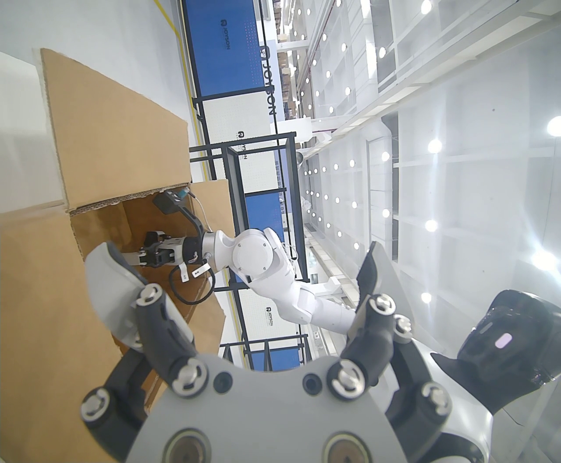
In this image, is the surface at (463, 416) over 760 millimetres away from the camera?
No
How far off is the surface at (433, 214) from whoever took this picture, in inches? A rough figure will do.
158 inches
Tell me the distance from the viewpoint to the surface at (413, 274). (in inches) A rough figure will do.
181 inches
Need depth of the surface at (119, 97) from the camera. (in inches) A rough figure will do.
8 inches
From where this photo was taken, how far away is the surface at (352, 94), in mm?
5392 millimetres
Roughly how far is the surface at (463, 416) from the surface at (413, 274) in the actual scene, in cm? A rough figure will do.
518 centimetres
